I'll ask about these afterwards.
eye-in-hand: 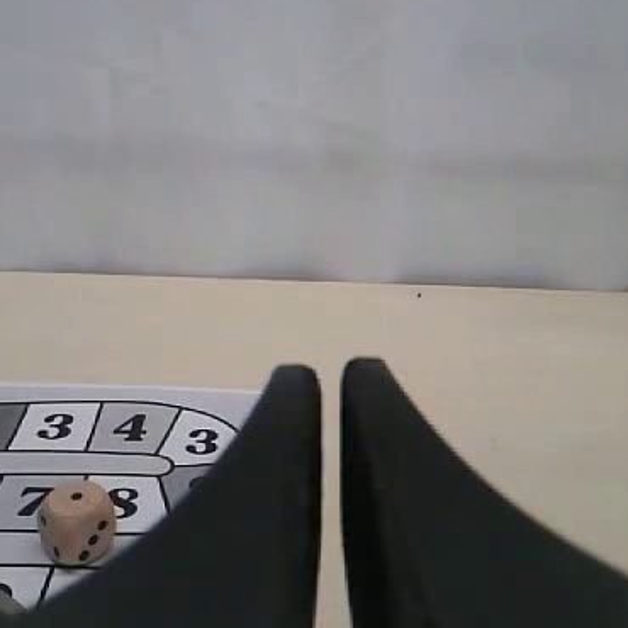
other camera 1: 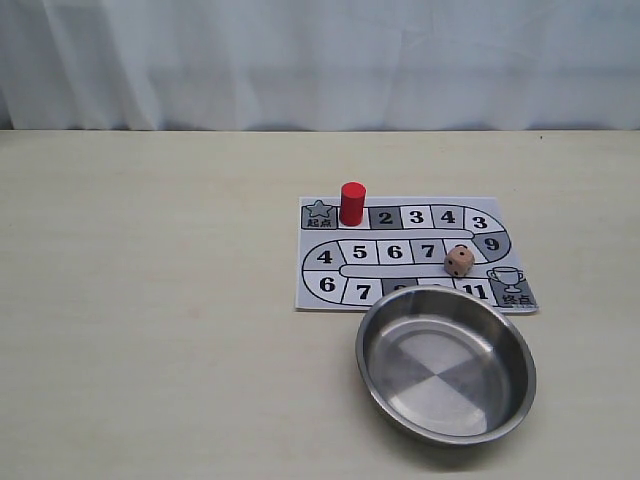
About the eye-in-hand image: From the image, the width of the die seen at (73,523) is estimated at 4 centimeters.
